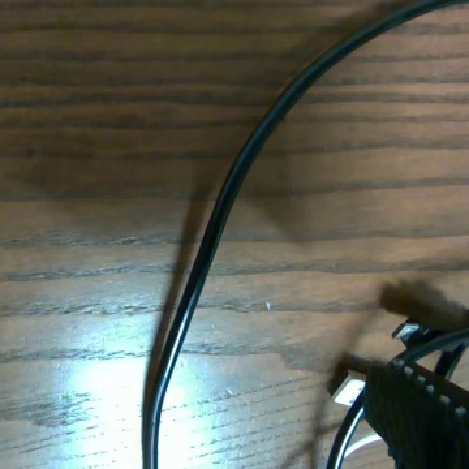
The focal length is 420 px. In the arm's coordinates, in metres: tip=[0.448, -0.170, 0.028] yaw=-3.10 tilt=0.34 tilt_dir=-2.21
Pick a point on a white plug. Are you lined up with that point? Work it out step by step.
White plug: at (351, 386)
Going straight down, the gripper lands at: (150, 326)
Offset right in the image ≈ 0.068 m
Offset up in the image ≈ -0.027 m
Image right, in the arm's axes = (cos(yaw), sin(yaw)) = (cos(-3.10), sin(-3.10)) = (-0.999, -0.042)
Image up, in the arm's axes = (-sin(yaw), cos(yaw)) = (0.042, -0.999)
Move = offset right × image right + offset up × image up = 0.068 × (-0.999, -0.042) + (-0.027) × (0.042, -0.999) = (-0.069, 0.024) m
Goal = tip + move = (0.448, -0.170) + (-0.069, 0.024) = (0.379, -0.146) m
Length of the move = √((-0.069)² + 0.024²) = 0.073 m
Lined up (within 0.02 m)? 0.073 ≥ 0.02, so no
